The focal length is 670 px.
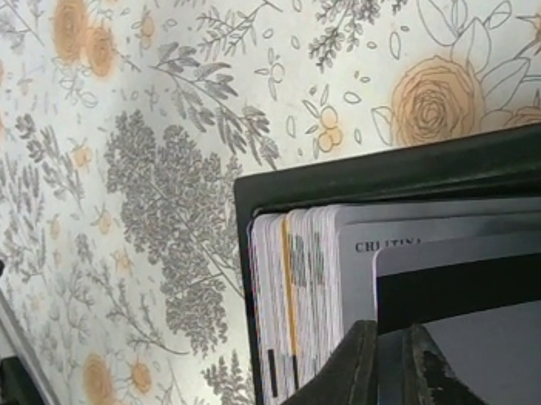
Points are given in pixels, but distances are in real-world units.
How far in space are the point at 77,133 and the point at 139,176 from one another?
2.91 inches

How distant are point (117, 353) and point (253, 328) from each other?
253 millimetres

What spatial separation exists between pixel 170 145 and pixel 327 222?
218mm

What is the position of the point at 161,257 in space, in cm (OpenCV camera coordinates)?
(-5.6, 3.0, 37.2)

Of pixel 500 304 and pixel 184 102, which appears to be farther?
pixel 184 102

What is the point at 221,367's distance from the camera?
1.099ft

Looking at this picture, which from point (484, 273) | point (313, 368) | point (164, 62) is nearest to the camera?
point (484, 273)

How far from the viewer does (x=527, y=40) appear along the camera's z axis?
20.0cm

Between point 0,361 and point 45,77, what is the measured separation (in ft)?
0.727

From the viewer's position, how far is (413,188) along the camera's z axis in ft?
0.469

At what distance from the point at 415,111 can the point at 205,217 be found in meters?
0.137

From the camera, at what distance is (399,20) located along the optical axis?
0.785ft

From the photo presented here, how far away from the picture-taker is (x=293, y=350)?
0.553ft

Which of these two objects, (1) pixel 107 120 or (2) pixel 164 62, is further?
(1) pixel 107 120

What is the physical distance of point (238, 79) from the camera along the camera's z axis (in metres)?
0.312

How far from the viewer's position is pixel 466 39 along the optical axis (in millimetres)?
218

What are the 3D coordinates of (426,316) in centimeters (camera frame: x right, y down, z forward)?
(3.3, 2.4, 13.6)

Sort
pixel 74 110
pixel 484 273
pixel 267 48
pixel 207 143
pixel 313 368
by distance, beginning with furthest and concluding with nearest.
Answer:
pixel 74 110
pixel 207 143
pixel 267 48
pixel 313 368
pixel 484 273

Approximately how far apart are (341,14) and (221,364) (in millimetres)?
177

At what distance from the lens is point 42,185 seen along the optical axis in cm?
48.0

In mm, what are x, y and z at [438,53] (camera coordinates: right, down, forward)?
(58, -52, 227)

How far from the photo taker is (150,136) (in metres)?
0.372

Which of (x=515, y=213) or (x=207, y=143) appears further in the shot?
(x=207, y=143)
